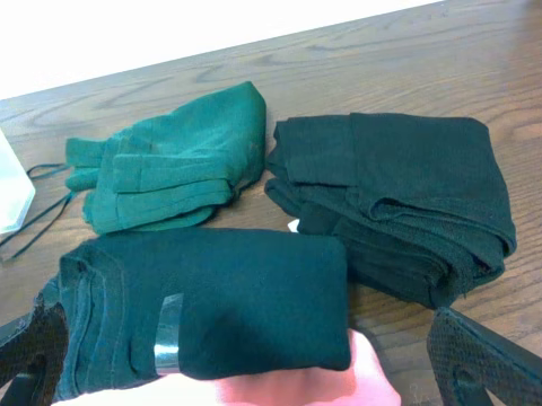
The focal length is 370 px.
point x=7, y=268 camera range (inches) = 11.8
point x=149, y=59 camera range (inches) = 22.2
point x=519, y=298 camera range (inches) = 9.3
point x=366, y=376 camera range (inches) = 7.0
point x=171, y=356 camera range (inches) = 7.0
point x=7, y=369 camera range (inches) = 2.6
